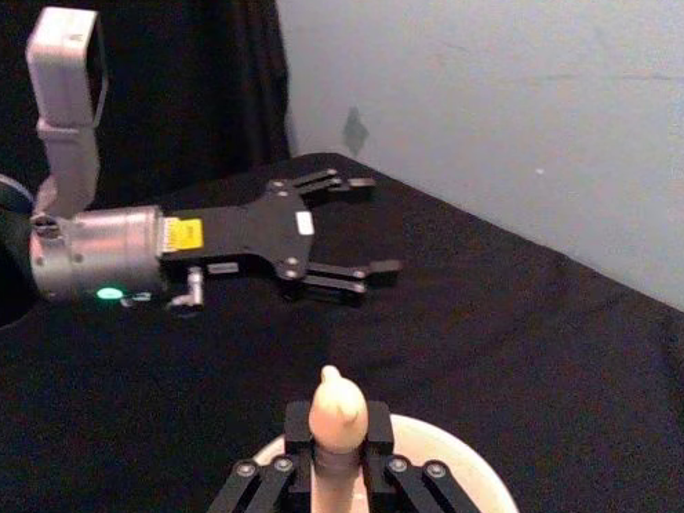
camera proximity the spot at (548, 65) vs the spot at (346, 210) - The spot at (548, 65).
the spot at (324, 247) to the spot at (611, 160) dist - 29.1cm.
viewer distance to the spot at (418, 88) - 65.1cm.
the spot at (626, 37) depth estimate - 42.2cm.
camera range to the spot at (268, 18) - 87.7cm.
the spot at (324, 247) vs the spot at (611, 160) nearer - The spot at (611, 160).
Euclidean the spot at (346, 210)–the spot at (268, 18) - 40.7cm.
